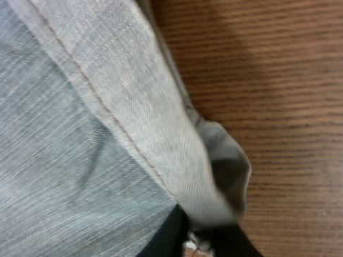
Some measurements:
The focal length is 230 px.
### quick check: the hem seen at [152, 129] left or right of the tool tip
left

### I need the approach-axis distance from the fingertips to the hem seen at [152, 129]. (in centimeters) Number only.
1.5

